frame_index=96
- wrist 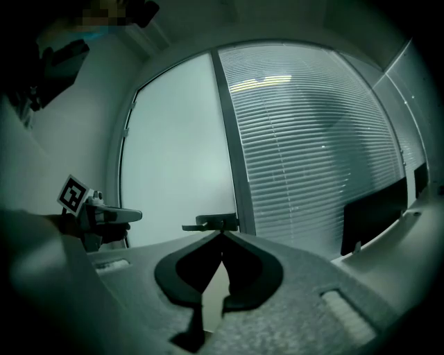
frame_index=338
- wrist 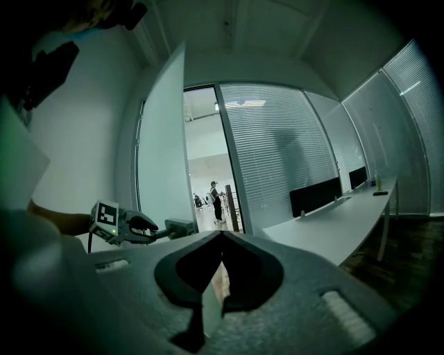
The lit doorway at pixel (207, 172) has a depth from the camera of 289.9 cm.
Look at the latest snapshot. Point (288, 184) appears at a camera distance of 86.4 cm.
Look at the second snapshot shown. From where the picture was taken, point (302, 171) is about 88.7 cm away.
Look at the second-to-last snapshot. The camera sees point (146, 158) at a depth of 57.7 cm.
